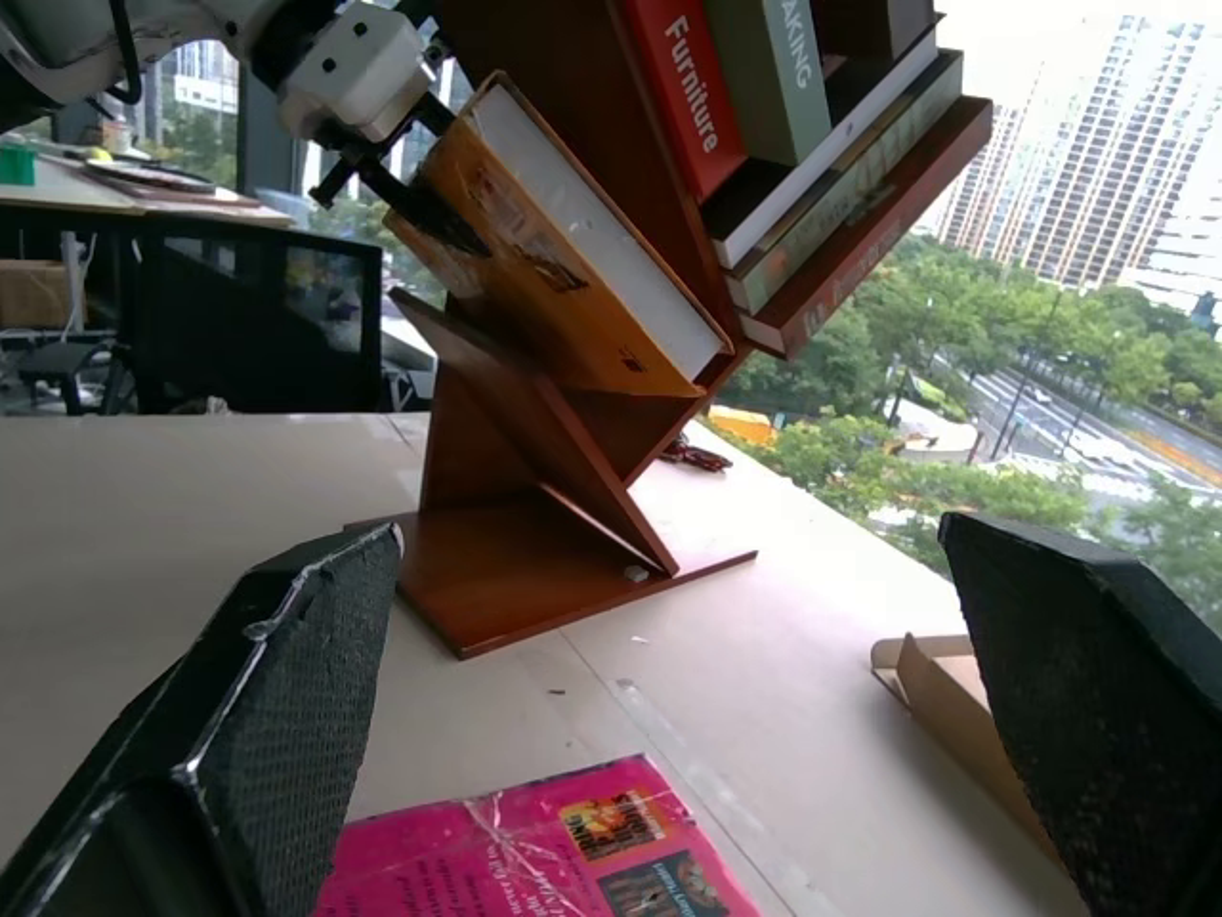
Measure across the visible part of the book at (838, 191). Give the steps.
Physical size ≈ 18.8 cm
Endpoints: (734, 301), (963, 60)
Size in the image = √((963 - 734)² + (301 - 60)²) = 332 px
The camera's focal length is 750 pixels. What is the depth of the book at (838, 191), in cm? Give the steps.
Depth = focal length × physical size / size in the image = 750 × 18.8 / 332 = 42.5 cm
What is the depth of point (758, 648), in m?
0.497
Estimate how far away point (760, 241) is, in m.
0.390
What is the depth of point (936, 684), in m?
0.443
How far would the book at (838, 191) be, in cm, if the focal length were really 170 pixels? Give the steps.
Depth = focal length × physical size / size in the image = 170 × 18.8 / 332 = 9.6 cm
